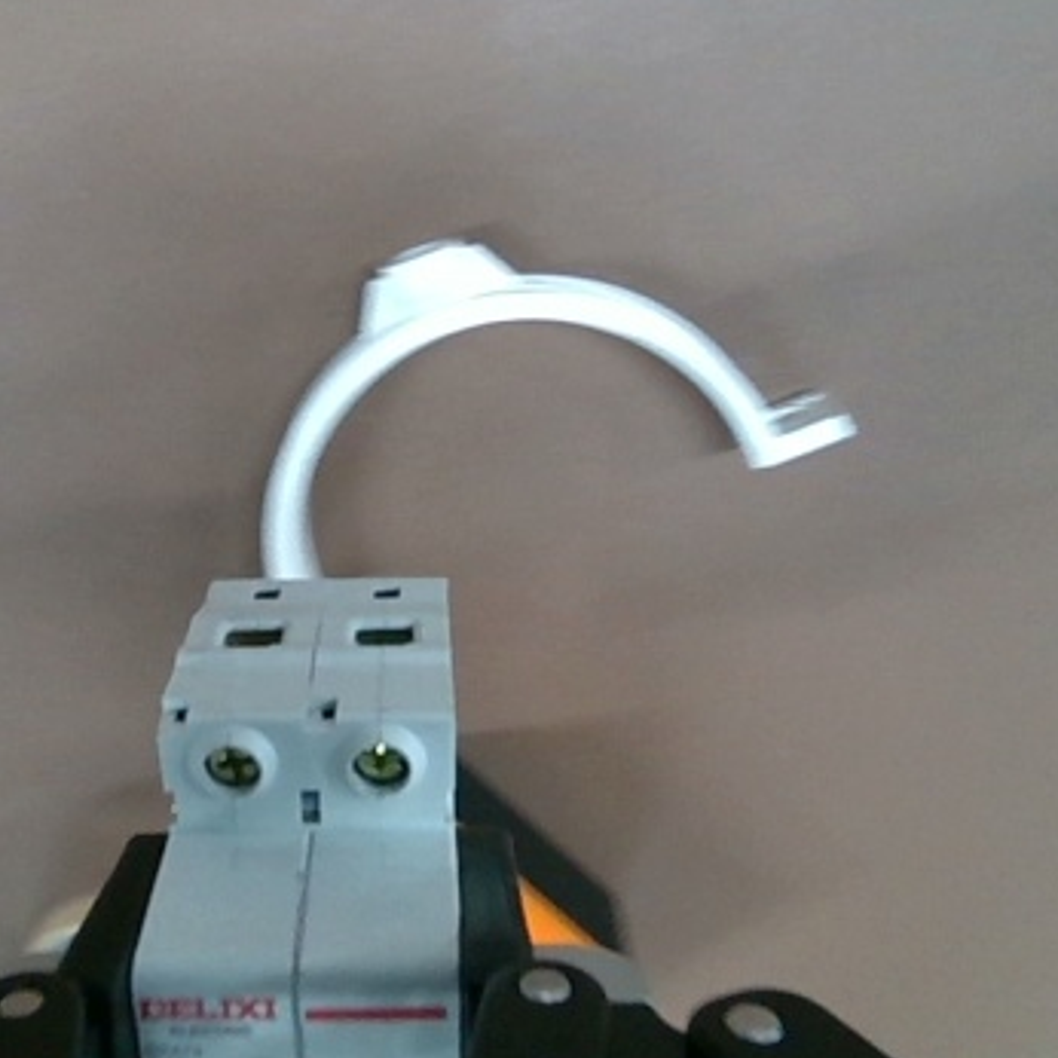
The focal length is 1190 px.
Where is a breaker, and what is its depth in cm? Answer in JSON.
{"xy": [301, 937], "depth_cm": 13.4}
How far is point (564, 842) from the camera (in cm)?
32.8
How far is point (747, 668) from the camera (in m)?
0.307
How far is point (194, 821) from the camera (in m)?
0.149
